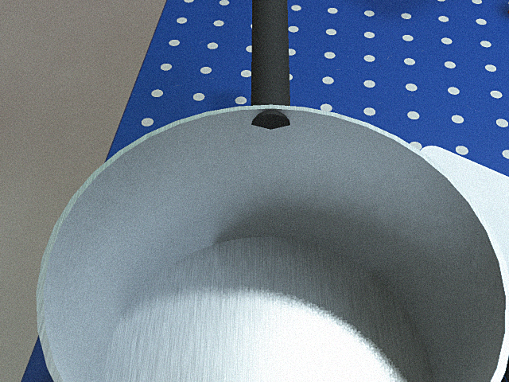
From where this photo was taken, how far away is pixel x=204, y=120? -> 326 mm
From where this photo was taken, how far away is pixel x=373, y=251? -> 379 mm
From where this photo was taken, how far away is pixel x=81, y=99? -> 1805 mm
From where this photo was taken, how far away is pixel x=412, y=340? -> 363 mm
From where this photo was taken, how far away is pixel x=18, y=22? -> 2054 mm
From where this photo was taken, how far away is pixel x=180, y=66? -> 534 mm
